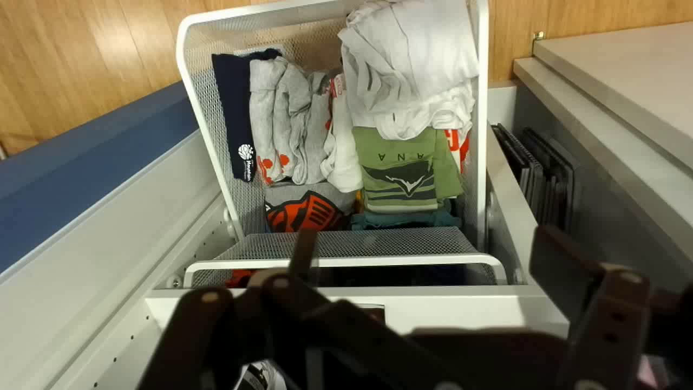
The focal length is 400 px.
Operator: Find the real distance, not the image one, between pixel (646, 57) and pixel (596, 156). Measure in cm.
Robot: 34.8cm
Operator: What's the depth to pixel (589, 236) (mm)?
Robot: 825mm
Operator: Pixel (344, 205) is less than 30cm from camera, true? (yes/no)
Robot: no
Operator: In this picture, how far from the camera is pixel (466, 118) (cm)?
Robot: 60.0cm
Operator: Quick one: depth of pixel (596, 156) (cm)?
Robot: 61.5cm
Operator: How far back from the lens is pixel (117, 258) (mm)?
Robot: 486mm
